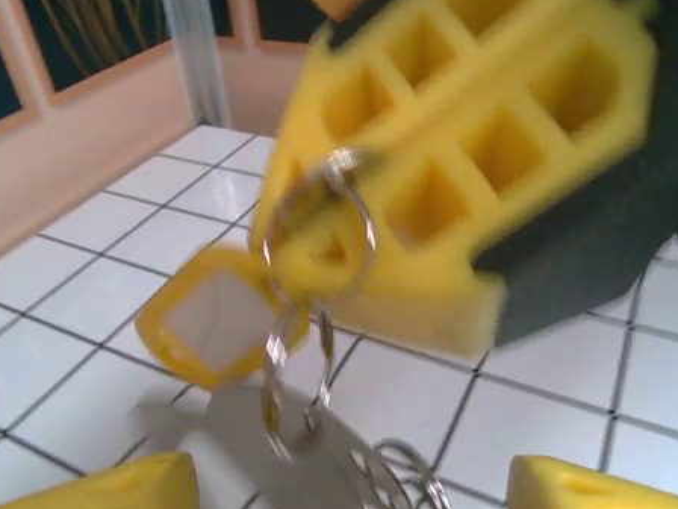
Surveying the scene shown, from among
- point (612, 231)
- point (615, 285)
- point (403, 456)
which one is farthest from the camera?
point (403, 456)

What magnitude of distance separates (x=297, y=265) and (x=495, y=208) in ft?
0.097

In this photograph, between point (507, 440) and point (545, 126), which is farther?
point (507, 440)

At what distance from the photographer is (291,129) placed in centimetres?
9.4

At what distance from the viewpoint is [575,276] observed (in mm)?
84

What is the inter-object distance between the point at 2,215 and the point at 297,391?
1.409 ft

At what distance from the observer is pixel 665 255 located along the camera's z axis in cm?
56.0

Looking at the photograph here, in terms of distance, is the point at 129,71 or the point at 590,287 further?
the point at 129,71

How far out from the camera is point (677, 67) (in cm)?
7.1

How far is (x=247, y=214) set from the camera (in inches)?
26.26

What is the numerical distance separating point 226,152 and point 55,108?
208 mm

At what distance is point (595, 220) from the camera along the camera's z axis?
2.83 inches

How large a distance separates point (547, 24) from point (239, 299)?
2.29 inches

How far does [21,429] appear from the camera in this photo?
0.446 metres

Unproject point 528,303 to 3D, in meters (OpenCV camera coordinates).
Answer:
(0.027, 0.007, 0.084)

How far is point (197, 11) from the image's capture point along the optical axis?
2.694ft

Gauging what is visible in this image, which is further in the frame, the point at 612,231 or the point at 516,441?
the point at 516,441

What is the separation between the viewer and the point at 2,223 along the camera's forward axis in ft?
2.195

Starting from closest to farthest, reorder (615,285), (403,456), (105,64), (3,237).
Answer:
1. (615,285)
2. (403,456)
3. (3,237)
4. (105,64)

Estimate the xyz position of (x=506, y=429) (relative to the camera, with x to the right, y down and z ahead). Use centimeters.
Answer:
(11.8, 12.3, 41.8)

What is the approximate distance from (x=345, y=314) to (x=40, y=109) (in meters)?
0.704

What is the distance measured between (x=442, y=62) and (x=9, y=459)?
45.6 cm

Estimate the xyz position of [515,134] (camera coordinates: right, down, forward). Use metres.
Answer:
(0.024, -0.016, 0.080)
